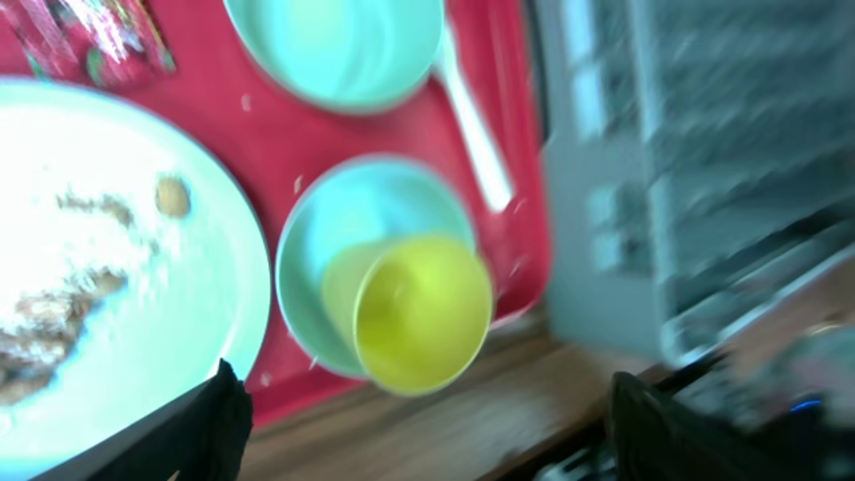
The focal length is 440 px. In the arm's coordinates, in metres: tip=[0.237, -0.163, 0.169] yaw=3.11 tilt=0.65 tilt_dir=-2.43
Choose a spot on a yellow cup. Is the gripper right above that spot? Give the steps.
Yellow cup: at (432, 321)
Spot straight below the gripper: (290, 299)
Offset right in the picture: about 0.073 m
Offset up in the picture: about -0.015 m
Picture right, in the arm's axes = (cos(yaw), sin(yaw)) = (cos(3.11), sin(3.11)) = (-1.000, 0.032)
Picture up, in the arm's axes = (-sin(yaw), cos(yaw)) = (-0.032, -1.000)
Move = offset right * picture right + offset up * picture up = 0.073 * (-1.000, 0.032) + (-0.015) * (-0.032, -1.000) = (-0.073, 0.017) m
New position = tip + move = (0.237, -0.163) + (-0.073, 0.017) = (0.164, -0.146) m
Distance to move = sqrt((-0.073)^2 + 0.017^2) = 0.075 m
Lined up (within 0.02 m)? 0.075 >= 0.02, so no
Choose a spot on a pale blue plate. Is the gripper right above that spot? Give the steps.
Pale blue plate: at (158, 338)
Spot straight below the gripper: (290, 299)
Offset right in the picture: about -0.059 m
Offset up in the picture: about -0.021 m
Picture right, in the arm's axes = (cos(yaw), sin(yaw)) = (cos(3.11), sin(3.11)) = (-1.000, 0.032)
Picture up, in the arm's axes = (-sin(yaw), cos(yaw)) = (-0.032, -1.000)
Move = offset right * picture right + offset up * picture up = -0.059 * (-1.000, 0.032) + (-0.021) * (-0.032, -1.000) = (0.060, 0.019) m
New position = tip + move = (0.237, -0.163) + (0.060, 0.019) = (0.297, -0.144) m
Distance to move = sqrt(0.060^2 + 0.019^2) = 0.063 m
Lined up (within 0.02 m)? 0.063 >= 0.02, so no
